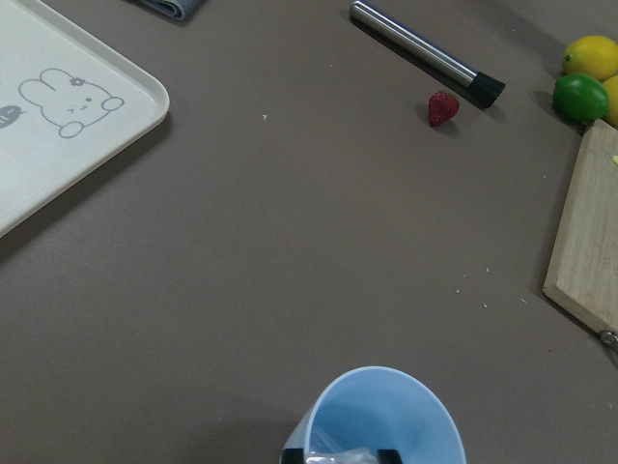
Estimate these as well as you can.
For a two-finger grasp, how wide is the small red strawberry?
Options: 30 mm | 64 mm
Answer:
30 mm
